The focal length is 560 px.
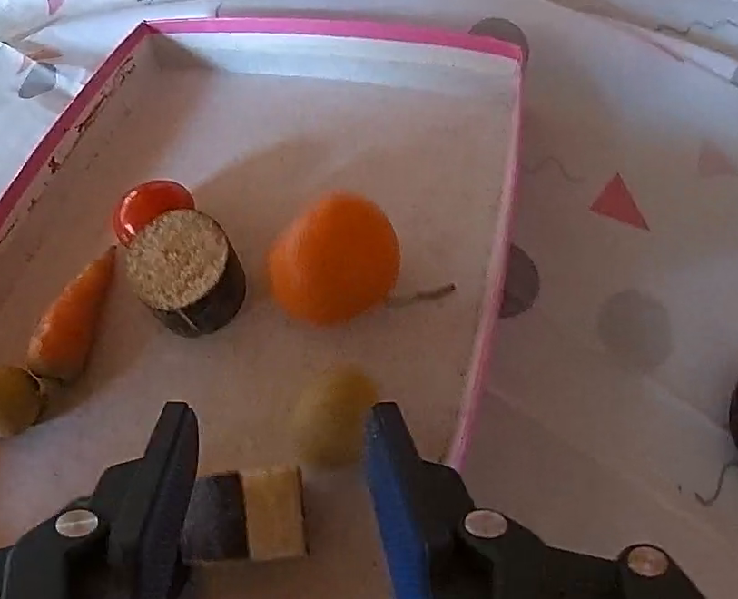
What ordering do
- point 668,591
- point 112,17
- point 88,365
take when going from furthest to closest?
1. point 112,17
2. point 88,365
3. point 668,591

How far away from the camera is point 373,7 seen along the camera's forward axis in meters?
0.237

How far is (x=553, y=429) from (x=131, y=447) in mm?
133

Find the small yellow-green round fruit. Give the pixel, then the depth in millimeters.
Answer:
(333, 417), 148 millimeters

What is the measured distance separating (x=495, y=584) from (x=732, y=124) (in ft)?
0.774

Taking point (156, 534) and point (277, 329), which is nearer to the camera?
point (156, 534)

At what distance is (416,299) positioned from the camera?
18.4 centimetres

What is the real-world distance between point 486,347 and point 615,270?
7.6cm

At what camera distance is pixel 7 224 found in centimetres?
18.8

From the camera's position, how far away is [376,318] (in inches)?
7.14

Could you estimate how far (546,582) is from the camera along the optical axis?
6.9 centimetres

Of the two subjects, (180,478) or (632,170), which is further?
(632,170)

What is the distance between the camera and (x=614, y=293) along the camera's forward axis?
18.6 centimetres

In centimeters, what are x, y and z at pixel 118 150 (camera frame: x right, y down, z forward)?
(-11.2, -6.7, 22.8)

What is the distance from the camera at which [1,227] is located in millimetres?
185

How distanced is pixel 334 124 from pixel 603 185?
0.372ft

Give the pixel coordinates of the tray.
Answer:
(405, 188)

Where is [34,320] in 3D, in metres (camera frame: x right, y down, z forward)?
(-0.128, 0.010, 0.188)

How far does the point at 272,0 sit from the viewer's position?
25.4 centimetres
